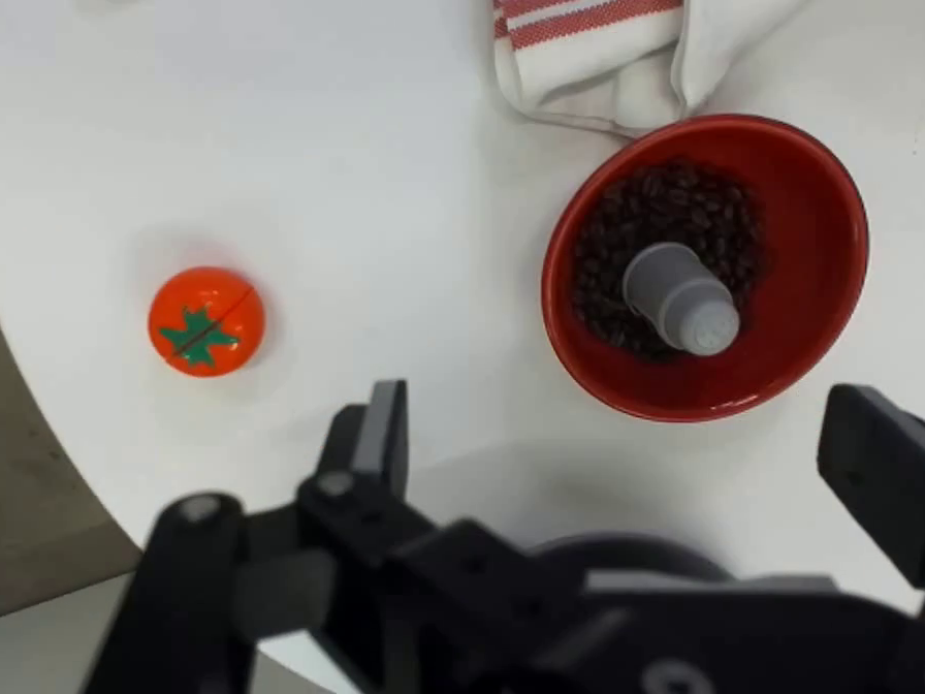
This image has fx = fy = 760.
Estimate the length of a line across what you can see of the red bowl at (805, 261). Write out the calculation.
True size ≈ 16.3 cm
Edge pixels: (548, 336), (861, 202)
Apparent size = √((861 - 548)² + (336 - 202)²) = 340 px
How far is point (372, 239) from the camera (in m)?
0.417
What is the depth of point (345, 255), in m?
0.420
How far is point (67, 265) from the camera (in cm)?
41.3
